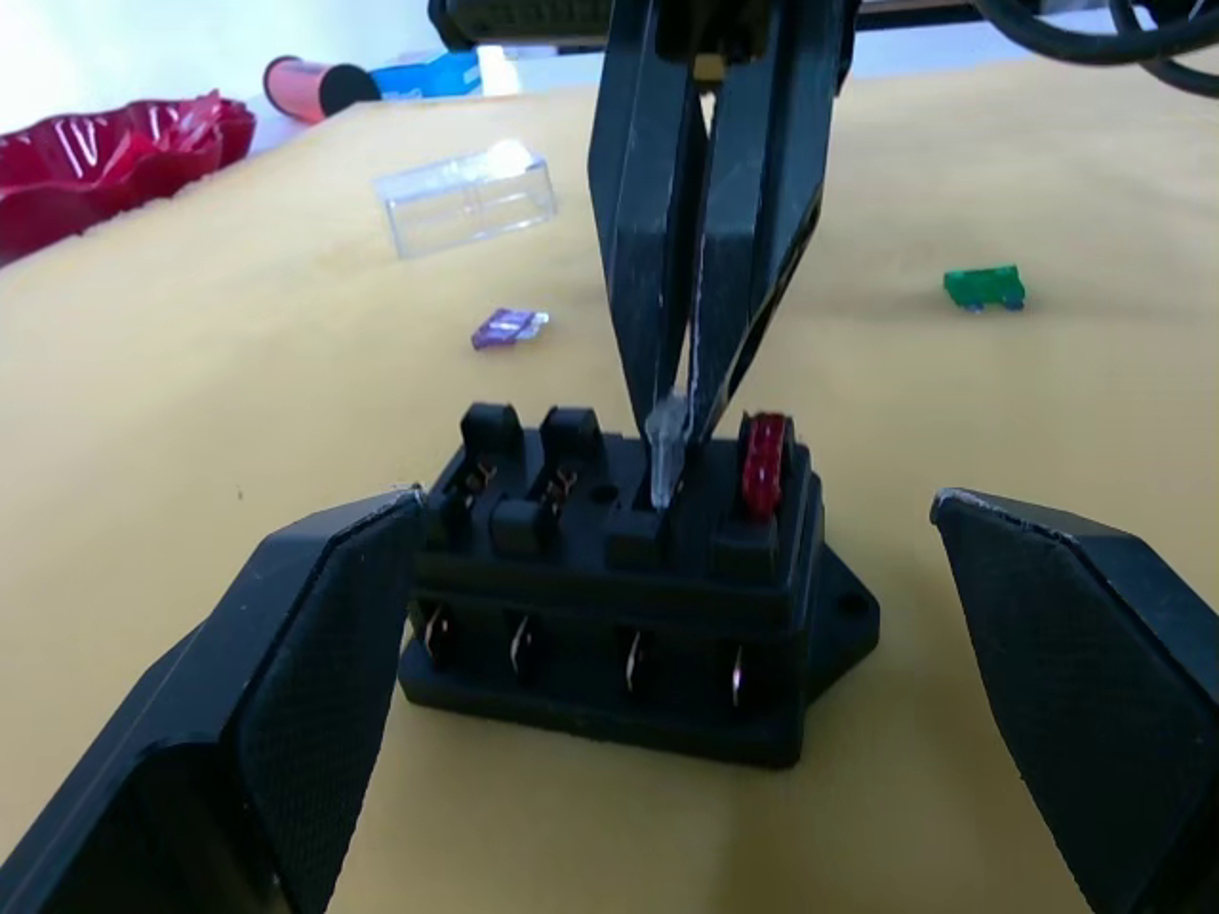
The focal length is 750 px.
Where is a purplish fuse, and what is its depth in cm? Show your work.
Pixel: (509, 330)
Edges: (475, 331), (547, 321)
Size in the image = sqrt((547 - 475)**2 + (331 - 321)**2) = 73 px
Real size ~ 2.2 cm
Depth = focal length * real size / size in the image = 750 * 2.2 / 73 = 22.6 cm
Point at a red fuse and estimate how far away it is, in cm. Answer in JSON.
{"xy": [762, 463], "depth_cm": 10.3}
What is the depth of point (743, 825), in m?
0.101
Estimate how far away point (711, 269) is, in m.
0.103
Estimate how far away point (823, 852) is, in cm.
9.6
